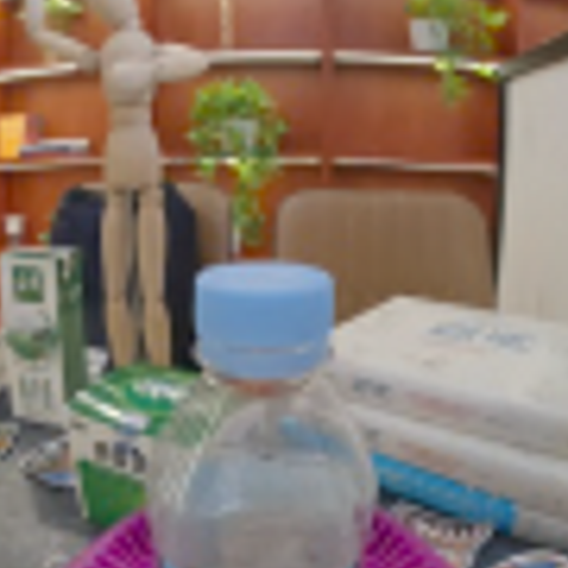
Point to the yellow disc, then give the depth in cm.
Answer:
Can't see any yellow disc
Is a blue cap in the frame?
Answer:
Yes
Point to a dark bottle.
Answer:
Dark bottle not visible
